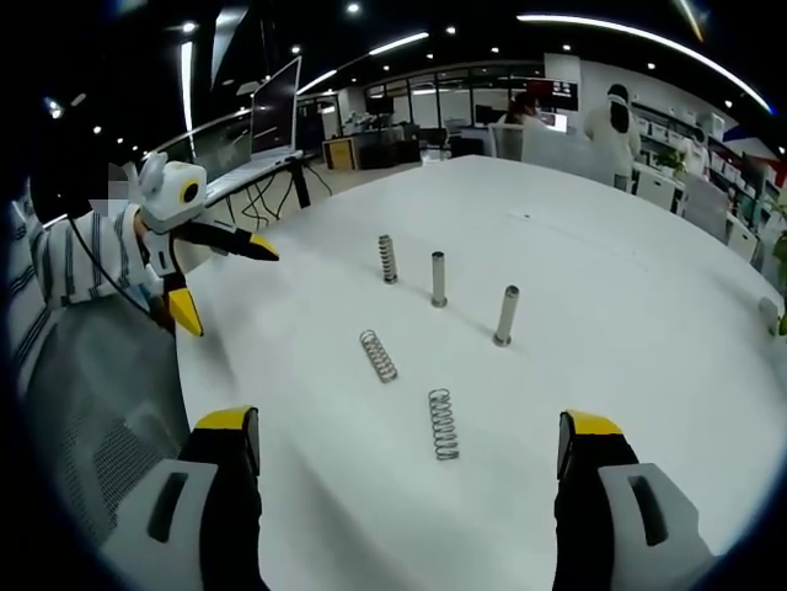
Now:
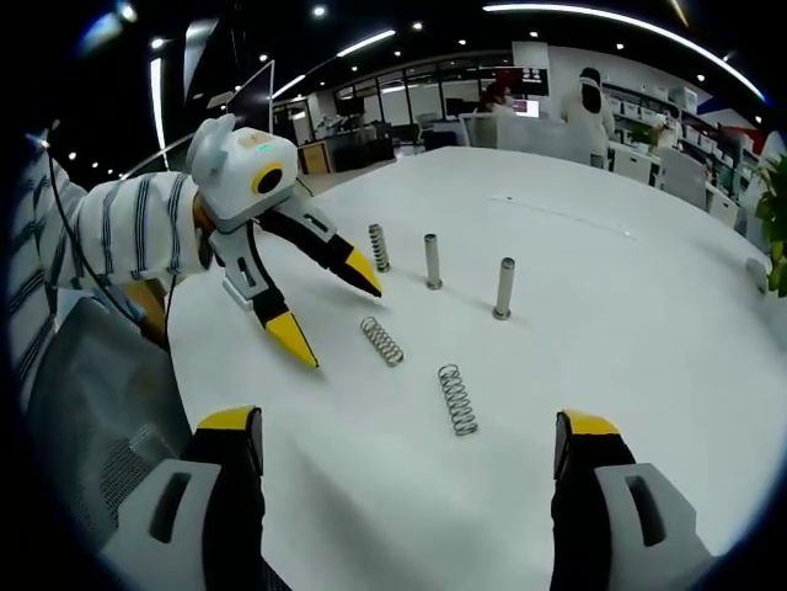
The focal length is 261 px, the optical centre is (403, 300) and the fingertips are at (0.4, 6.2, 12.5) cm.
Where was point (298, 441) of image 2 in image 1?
[295, 441]
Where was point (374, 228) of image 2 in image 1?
[384, 239]
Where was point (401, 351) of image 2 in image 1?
[395, 369]
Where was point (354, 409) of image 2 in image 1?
[346, 420]
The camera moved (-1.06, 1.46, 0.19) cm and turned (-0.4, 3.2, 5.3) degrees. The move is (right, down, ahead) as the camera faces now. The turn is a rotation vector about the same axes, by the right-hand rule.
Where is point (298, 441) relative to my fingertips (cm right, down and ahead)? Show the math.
Same point in image 1: (295, 441)
Lens distortion: too large to triangulate
Estimated depth ~ 16.1 cm
Right of the camera ~ -7.8 cm
Down from the camera ~ 10.4 cm
From the fingertips = (right, down, depth) - fingertips = (-7.8, 10.4, 16.1) - (0.4, 6.2, 12.5) = (-8.2, 4.2, 3.6) cm
If I closed now, would that point be between the fingertips? no
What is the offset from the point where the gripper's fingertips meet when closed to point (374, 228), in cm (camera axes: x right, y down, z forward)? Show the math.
Same point in image 1: (384, 239)
Lens distortion: too large to triangulate
Estimated depth ~ 27.2 cm
Right of the camera ~ -3.2 cm
Down from the camera ~ -7.8 cm
From the fingertips = (right, down, depth) - fingertips = (-3.2, -7.8, 27.2) - (0.4, 6.2, 12.5) = (-3.6, -14.0, 14.7) cm
If I closed now, would that point be between the fingertips? no
